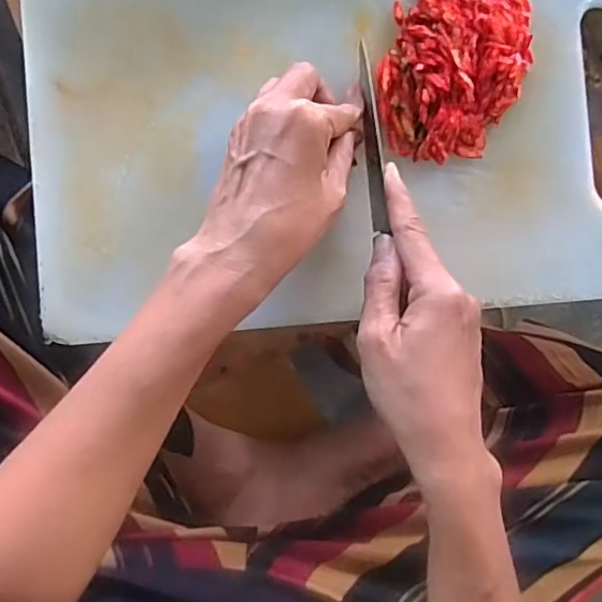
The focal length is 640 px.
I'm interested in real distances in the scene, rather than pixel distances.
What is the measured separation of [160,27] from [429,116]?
16.9 centimetres

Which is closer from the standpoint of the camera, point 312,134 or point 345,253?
point 312,134

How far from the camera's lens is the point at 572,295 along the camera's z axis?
0.406 metres

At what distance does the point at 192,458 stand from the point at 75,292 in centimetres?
18.5

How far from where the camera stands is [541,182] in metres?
0.402

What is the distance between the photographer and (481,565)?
31.5cm

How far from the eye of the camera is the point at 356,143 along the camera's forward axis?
37.4 cm

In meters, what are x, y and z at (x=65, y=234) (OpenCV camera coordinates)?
(-0.136, -0.039, 0.365)

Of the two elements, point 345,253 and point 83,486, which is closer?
point 83,486

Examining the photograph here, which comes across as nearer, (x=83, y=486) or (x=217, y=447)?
(x=83, y=486)

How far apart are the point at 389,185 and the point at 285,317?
102 mm

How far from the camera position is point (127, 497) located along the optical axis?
0.323m

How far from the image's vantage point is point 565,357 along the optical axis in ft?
1.978

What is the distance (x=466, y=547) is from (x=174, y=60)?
307 millimetres

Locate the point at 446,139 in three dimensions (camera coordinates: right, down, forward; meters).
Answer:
(0.089, -0.099, 0.385)

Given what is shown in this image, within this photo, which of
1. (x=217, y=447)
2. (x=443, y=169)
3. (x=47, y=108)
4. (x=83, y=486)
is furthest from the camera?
(x=217, y=447)

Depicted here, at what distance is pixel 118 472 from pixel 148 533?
149 millimetres

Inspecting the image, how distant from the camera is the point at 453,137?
0.386 metres

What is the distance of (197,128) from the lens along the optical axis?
37.5cm

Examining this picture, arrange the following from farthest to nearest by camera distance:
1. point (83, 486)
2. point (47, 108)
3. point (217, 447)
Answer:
1. point (217, 447)
2. point (47, 108)
3. point (83, 486)

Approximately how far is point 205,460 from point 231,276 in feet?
0.783

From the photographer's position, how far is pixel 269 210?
1.003 ft

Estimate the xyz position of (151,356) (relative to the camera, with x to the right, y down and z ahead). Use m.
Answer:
(-0.071, 0.025, 0.302)
